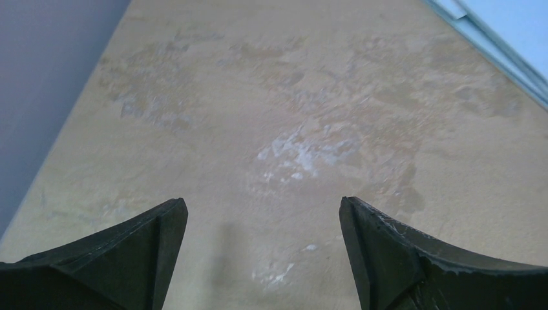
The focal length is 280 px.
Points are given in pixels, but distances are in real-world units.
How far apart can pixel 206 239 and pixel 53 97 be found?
0.751 ft

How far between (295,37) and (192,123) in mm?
130

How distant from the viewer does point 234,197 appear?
0.209 metres

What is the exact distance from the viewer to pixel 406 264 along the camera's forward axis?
85mm

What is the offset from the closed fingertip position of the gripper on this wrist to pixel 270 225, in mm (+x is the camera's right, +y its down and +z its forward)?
(2, 23, 49)

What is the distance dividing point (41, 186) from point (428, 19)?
37.8 centimetres

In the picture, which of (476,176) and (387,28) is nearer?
(476,176)

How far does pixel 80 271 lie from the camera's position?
0.072 metres

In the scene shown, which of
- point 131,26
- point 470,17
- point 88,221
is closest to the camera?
point 88,221

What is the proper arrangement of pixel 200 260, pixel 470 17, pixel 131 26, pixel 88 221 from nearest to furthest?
pixel 200 260, pixel 88 221, pixel 470 17, pixel 131 26

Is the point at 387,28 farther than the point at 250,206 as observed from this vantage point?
Yes

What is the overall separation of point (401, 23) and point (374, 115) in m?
0.110

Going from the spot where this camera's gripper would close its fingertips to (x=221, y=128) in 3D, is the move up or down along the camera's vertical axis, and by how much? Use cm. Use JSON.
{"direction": "up", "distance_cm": 4.9}

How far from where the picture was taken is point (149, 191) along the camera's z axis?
0.218 meters

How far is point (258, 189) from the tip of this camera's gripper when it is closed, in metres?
0.062

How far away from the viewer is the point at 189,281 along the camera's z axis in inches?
7.37

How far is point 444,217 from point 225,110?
0.187m

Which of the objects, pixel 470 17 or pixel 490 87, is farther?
pixel 470 17

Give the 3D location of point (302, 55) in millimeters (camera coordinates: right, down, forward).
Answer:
(23, -96, 260)

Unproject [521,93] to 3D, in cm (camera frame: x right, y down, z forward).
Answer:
(19.6, -5.2, 22.1)

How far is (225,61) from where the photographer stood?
0.266 metres

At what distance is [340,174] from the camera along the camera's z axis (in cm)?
20.8

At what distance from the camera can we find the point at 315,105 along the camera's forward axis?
9.26 inches

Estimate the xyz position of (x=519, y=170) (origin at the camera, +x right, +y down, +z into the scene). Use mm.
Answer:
(172, 9, 196)

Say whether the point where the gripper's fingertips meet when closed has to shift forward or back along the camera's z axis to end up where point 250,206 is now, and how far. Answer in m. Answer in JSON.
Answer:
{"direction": "forward", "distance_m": 0.057}

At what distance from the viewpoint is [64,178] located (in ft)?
0.755

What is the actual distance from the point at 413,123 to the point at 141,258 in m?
0.207
